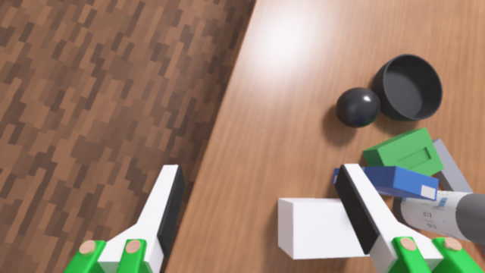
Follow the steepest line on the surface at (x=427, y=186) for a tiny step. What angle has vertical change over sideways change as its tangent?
0 deg.
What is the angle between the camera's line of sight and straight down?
13 deg.
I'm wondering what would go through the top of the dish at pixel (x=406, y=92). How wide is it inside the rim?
0.097 m.
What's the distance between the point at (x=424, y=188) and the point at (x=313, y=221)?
0.116 m.
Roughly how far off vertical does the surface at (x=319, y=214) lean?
90 deg.
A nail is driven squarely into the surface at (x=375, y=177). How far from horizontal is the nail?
0 deg.
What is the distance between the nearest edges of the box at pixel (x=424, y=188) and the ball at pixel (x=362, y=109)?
0.058 m.
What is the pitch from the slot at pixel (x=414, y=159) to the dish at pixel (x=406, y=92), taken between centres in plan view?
0.109 m.
